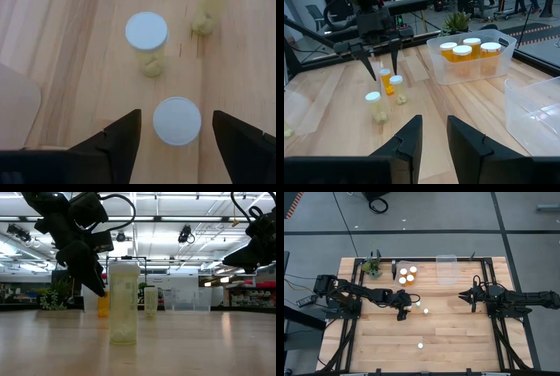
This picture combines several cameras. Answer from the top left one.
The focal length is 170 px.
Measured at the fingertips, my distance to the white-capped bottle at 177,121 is 0.6 in.
